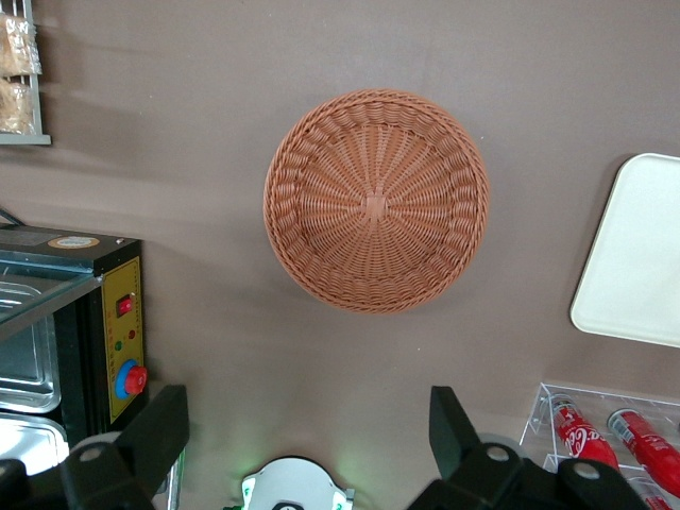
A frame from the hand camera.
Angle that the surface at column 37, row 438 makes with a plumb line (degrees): 86°
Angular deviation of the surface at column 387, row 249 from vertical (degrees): 86°
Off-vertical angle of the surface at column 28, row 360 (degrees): 88°
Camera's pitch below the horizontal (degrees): 74°
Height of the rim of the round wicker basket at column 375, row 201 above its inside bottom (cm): 4.8 cm
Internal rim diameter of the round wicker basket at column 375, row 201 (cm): 27.3 cm
